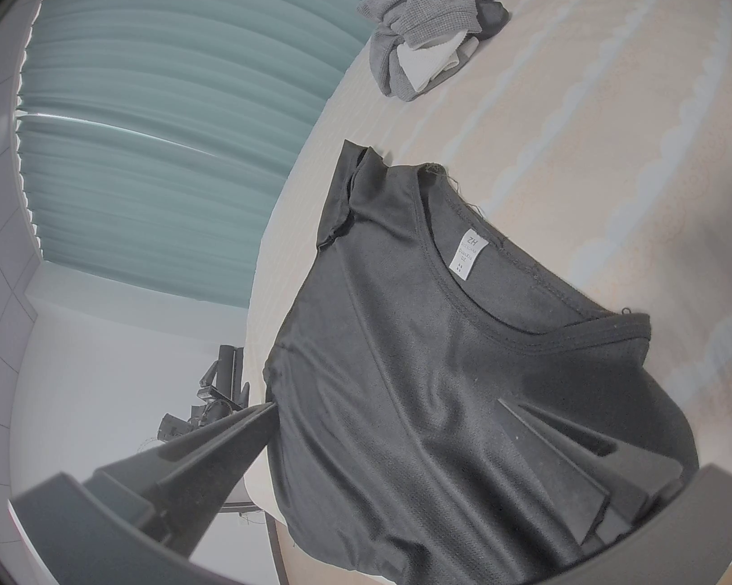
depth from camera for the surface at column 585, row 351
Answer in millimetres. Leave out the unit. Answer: 76
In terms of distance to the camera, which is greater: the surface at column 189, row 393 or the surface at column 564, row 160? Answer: surface at column 189, row 393
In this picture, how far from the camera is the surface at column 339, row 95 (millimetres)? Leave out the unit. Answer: 696
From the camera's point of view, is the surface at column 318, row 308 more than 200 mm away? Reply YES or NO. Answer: YES
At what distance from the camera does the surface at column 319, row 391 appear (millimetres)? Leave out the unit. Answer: 284
